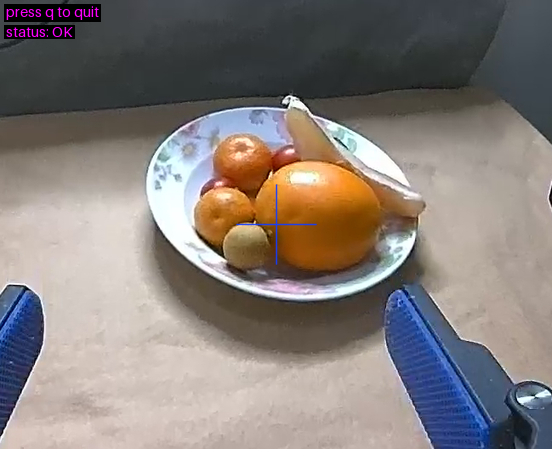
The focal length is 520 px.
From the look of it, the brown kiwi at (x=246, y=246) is 287 mm from the camera.
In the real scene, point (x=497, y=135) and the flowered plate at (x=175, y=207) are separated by 344 mm, point to point.
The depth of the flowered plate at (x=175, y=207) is 325 mm.
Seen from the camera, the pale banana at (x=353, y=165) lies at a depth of 326 mm.
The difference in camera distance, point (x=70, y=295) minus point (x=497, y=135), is -210 mm.
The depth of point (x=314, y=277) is 308 mm.
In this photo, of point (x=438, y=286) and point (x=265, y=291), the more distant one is point (x=438, y=286).
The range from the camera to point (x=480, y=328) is 315 mm.
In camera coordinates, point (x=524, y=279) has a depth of 355 mm.
